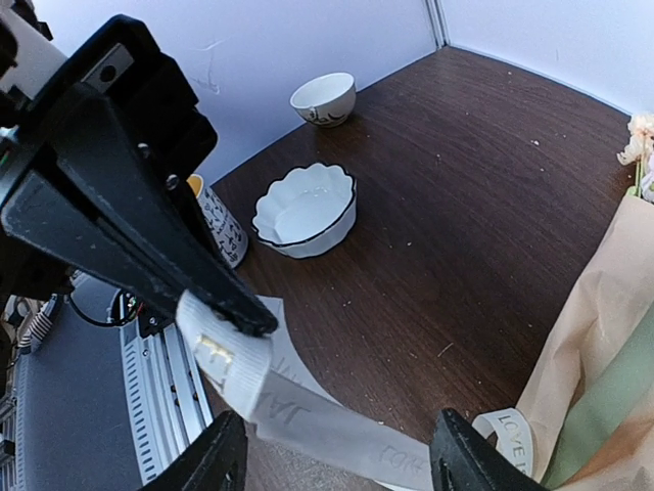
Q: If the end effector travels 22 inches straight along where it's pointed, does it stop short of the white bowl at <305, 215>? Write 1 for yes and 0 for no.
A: 0
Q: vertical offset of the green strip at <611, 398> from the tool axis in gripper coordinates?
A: You'd move 5.9 centimeters down.
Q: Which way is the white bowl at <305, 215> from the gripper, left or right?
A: Should be left.
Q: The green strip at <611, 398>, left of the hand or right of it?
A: Right, no doubt.
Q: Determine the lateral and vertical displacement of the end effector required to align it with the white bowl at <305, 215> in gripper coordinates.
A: It's 3.9 centimeters left and 6.3 centimeters down.
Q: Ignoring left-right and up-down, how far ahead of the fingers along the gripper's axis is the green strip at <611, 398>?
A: Still 3.6 centimeters.
